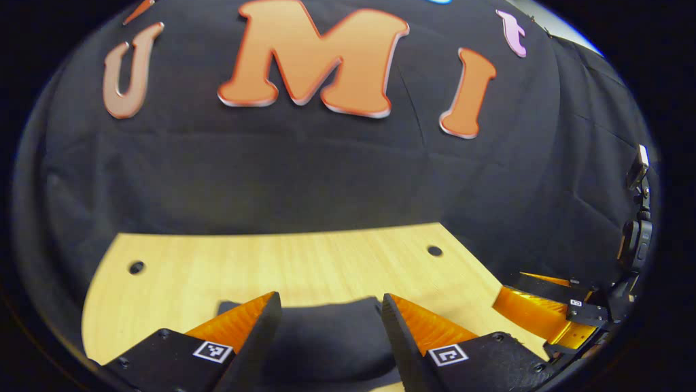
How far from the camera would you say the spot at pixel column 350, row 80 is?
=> approximately 340 mm
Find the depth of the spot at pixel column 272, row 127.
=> approximately 370 mm
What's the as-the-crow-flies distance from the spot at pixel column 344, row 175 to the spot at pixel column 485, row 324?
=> approximately 560 mm
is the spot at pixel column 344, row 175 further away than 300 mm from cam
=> yes
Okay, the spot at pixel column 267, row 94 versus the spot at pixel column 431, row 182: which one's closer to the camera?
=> the spot at pixel column 267, row 94
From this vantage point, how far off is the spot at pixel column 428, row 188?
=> approximately 570 mm
